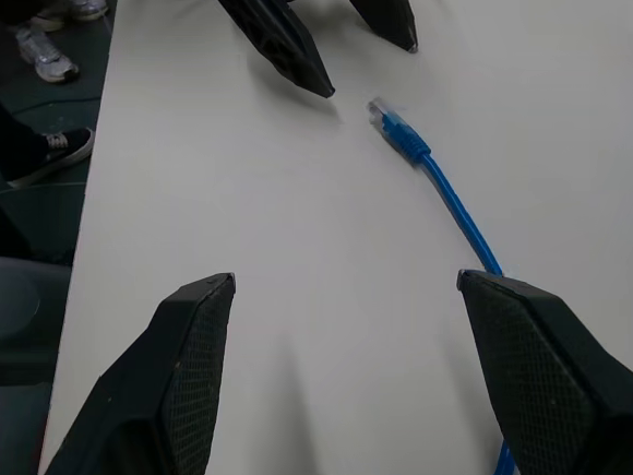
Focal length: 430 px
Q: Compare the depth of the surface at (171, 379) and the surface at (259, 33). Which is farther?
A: The surface at (259, 33) is farther.
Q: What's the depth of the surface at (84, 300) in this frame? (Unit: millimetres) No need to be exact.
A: Maybe 192 mm.
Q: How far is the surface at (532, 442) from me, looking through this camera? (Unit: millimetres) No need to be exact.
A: That's 71 mm.
